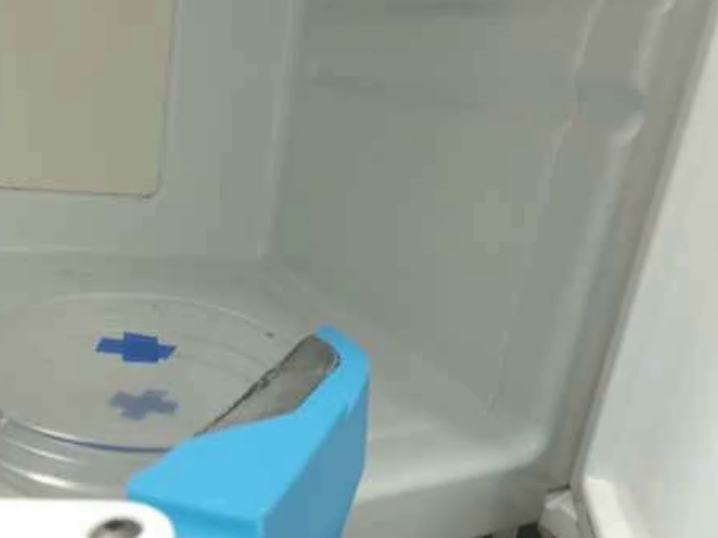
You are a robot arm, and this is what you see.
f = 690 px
Find the depth of pixel (388,164). Give it in centimeters. A rough figure will do. 39 cm or so.
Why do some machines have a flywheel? A flywheel stores rotational energy, which helps keep the machine's speed steady.
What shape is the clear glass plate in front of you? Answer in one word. Round
So how far is pixel (466,199) from the spot at pixel (423,446) (centimeters)? A rough figure will do. Somewhere around 12 cm.
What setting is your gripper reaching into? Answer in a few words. The inside of a microwave
what is the distance from camera to pixel (54,89) minus the distance to the spot at pixel (423,446)
Give it in centimeters. A rough figure will do. I'd say 13 cm.
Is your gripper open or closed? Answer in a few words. Can't tell from this view
